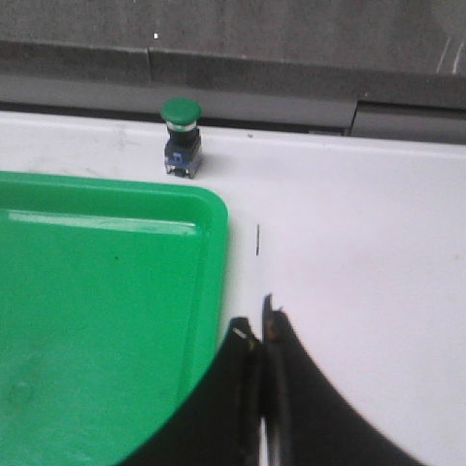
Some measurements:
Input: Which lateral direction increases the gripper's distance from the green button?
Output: Right.
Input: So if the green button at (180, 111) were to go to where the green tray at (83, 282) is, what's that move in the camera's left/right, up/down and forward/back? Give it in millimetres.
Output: Left 73 mm, down 154 mm, back 51 mm.
